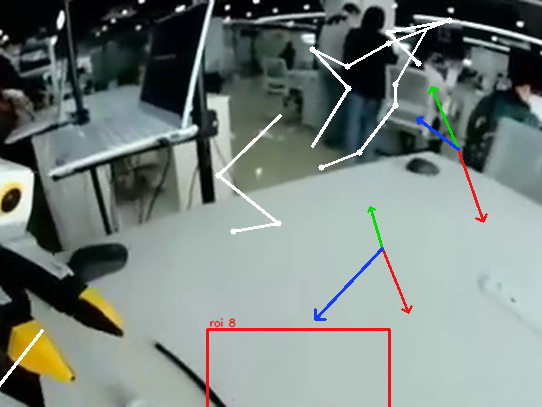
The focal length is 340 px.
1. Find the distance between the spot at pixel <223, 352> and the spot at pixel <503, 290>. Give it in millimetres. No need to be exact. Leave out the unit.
441
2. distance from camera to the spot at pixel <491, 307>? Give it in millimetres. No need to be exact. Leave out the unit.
398
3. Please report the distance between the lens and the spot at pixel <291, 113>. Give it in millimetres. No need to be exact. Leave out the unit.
4625
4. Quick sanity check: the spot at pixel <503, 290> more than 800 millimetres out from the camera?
no
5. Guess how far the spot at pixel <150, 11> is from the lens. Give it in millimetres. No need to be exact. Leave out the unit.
4133
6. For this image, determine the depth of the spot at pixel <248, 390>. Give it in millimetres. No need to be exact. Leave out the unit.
283
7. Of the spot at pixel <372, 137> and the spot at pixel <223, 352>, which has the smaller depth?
spot at pixel <223, 352>
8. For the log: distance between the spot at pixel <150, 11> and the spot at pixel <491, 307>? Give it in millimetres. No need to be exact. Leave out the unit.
5181
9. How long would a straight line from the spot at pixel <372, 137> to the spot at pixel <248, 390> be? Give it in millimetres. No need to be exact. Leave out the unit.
3245
